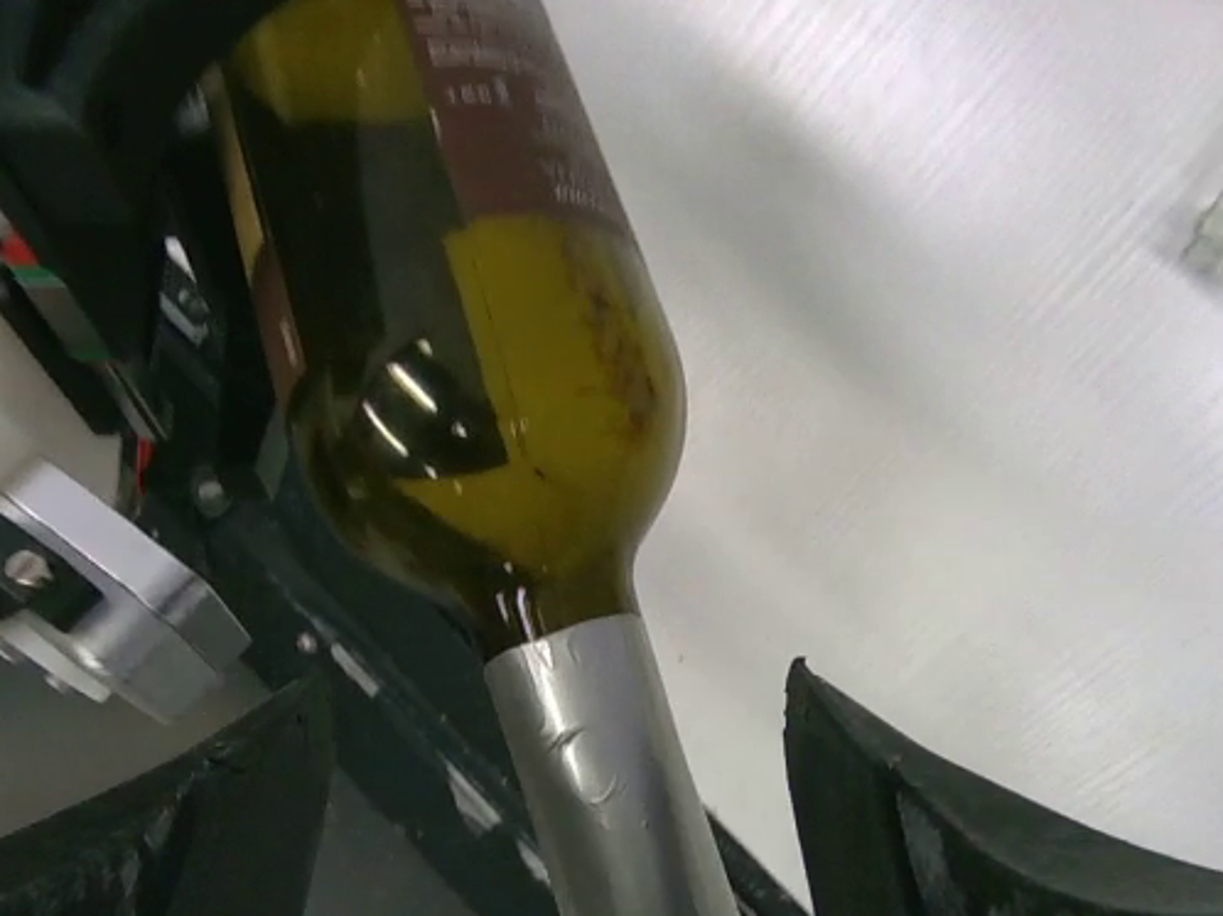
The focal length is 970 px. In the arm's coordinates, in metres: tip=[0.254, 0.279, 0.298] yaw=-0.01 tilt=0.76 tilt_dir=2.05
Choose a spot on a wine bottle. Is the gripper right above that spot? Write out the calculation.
Wine bottle: at (467, 340)
Spot straight below the gripper: (583, 668)
Gap right in the image ≈ -0.021 m
Gap up in the image ≈ 0.052 m
Image right, in the arm's axes = (cos(yaw), sin(yaw)) = (cos(-0.01), sin(-0.01)) = (1.000, -0.010)
Image up, in the arm's axes = (-sin(yaw), cos(yaw)) = (0.010, 1.000)
Move = gap right × image right + gap up × image up = -0.021 × (1.000, -0.010) + 0.052 × (0.010, 1.000) = (-0.020, 0.052) m
Goal = tip + move = (0.254, 0.279) + (-0.020, 0.052) = (0.234, 0.331) m
Length of the move = √((-0.020)² + 0.052²) = 0.056 m
Lined up (within 0.02 m)? 0.056 ≥ 0.02, so no
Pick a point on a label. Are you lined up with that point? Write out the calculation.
Label: at (516, 136)
Spot straight below the gripper: (583, 668)
Gap right in the image ≈ -0.021 m
Gap up in the image ≈ 0.087 m
Image right, in the arm's axes = (cos(yaw), sin(yaw)) = (cos(-0.01), sin(-0.01)) = (1.000, -0.010)
Image up, in the arm's axes = (-sin(yaw), cos(yaw)) = (0.010, 1.000)
Move = gap right × image right + gap up × image up = -0.021 × (1.000, -0.010) + 0.087 × (0.010, 1.000) = (-0.020, 0.087) m
Goal = tip + move = (0.254, 0.279) + (-0.020, 0.087) = (0.234, 0.366) m
Length of the move = √((-0.020)² + 0.087²) = 0.089 m
Lined up (within 0.02 m)? 0.089 ≥ 0.02, so no
